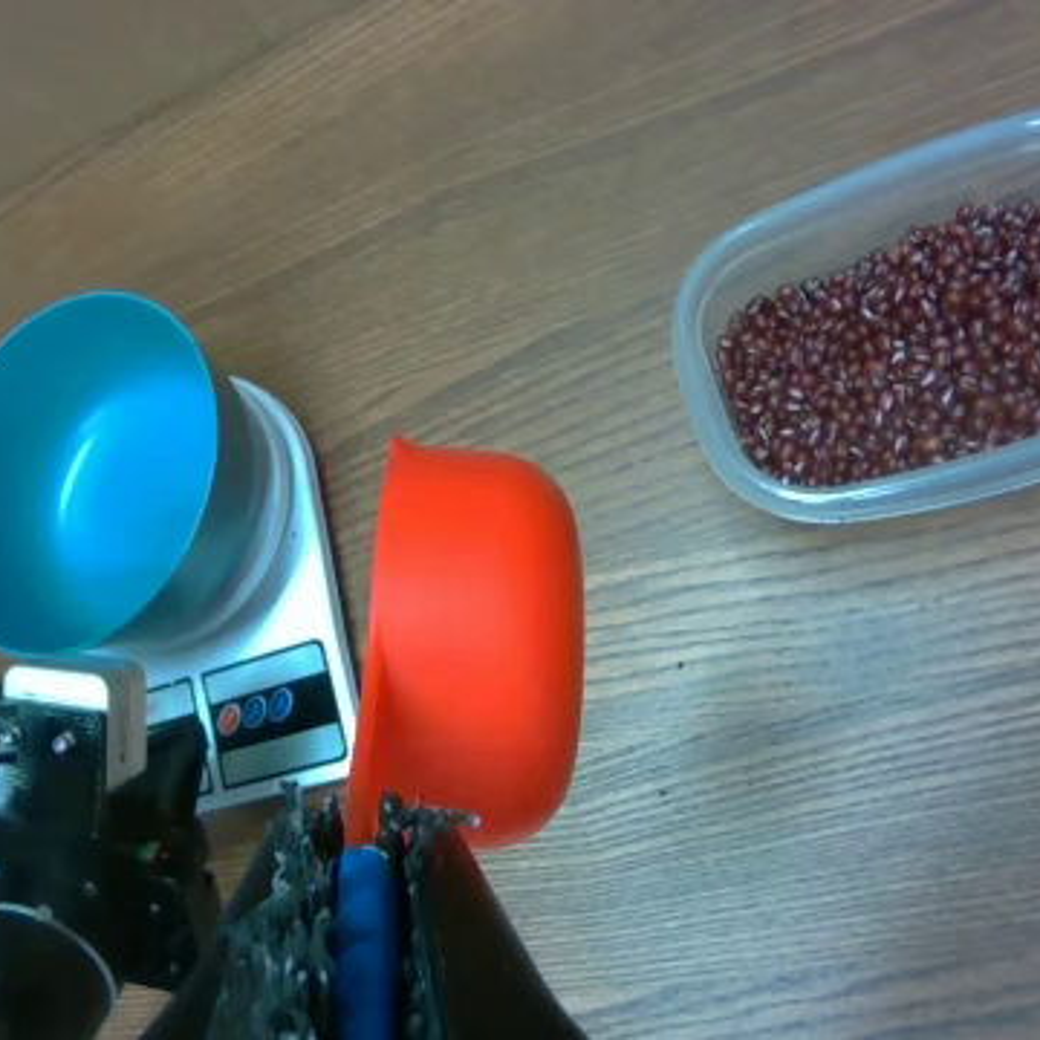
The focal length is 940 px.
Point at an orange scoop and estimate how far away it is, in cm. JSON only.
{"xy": [469, 726], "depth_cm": 11.7}
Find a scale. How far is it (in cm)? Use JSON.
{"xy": [249, 674], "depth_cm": 44.4}
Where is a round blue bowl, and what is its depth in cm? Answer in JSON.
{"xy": [96, 466], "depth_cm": 48.7}
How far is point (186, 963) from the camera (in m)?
0.330
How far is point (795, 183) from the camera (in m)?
0.413
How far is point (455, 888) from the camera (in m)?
0.073
